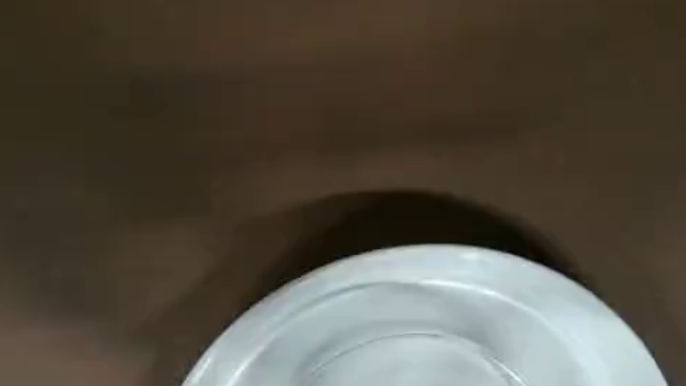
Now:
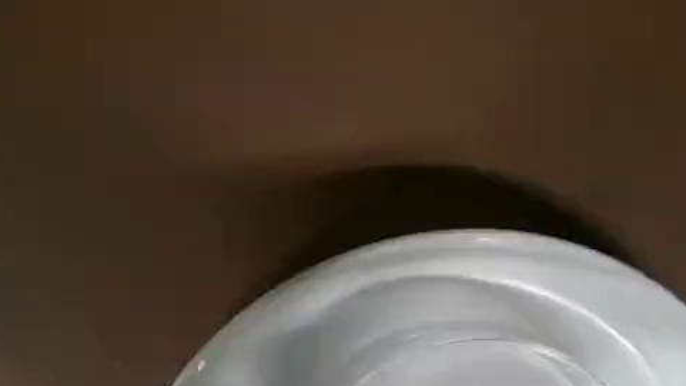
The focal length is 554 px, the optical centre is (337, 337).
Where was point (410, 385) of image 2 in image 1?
[365, 375]
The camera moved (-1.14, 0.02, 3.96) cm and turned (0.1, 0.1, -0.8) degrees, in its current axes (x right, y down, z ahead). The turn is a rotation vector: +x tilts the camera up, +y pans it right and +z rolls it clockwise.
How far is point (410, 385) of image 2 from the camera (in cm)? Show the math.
Match in image 1: (365, 375)
Lens distortion: small
With the camera's turn undone = (365, 375) rotated by (-0.1, -0.1, 0.8) degrees = (363, 376)
Disparity in x = 363 - 410 = -47 px
Pixels from centre = 363 - 337 = 26 px
Depth = (focal length * move right - pixels from centre * move ahead) / disparity = (554 * (-1.14) - 26 * 3.96) / (-47) = (-631.56 - 102.96) / (-47) = -734.52 / (-47) = 15.6 cm
